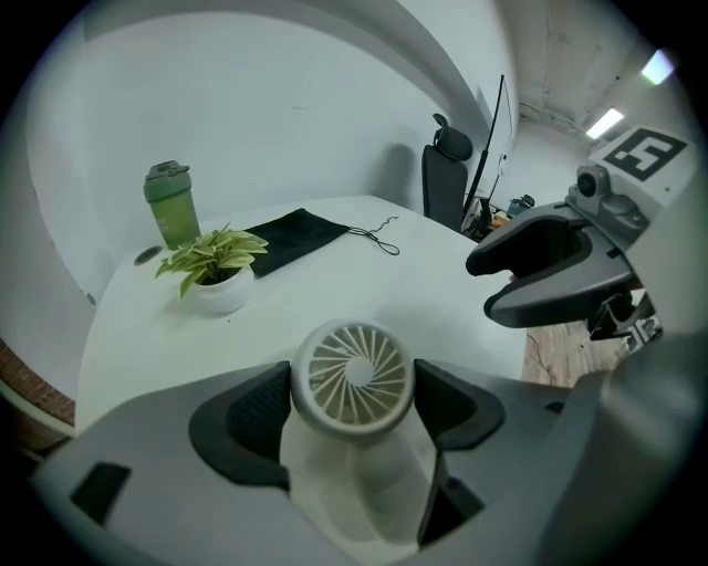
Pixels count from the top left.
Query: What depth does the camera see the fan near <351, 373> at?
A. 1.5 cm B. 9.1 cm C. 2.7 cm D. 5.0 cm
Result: B
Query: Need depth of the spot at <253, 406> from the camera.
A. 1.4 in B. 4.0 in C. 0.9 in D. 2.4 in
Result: D
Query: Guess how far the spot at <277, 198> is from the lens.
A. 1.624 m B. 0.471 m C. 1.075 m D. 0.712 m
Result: B
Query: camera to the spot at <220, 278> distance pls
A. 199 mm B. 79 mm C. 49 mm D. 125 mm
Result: D
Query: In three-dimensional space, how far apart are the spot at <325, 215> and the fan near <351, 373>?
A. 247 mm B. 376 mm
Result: B
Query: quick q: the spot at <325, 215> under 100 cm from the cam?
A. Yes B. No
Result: A
